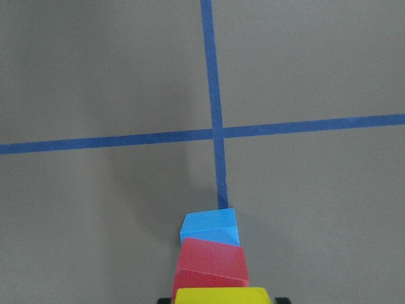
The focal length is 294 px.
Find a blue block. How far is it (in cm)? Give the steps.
Pixel: (211, 226)
Edges: (182, 227), (236, 227)
Span in the image = 236 - 182 = 54 px
Real span: about 4.8 cm
Distance = focal length * real span / span in the image = 294 * 4.8 / 54 = 26.1 cm
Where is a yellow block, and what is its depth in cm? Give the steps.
Pixel: (221, 295)
Edges: (176, 295), (268, 295)
Span in the image = 268 - 176 = 92 px
Real span: about 4.9 cm
Distance = focal length * real span / span in the image = 294 * 4.9 / 92 = 15.7 cm
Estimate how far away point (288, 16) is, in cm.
26.5
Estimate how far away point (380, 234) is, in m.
0.287
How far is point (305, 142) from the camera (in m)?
0.279
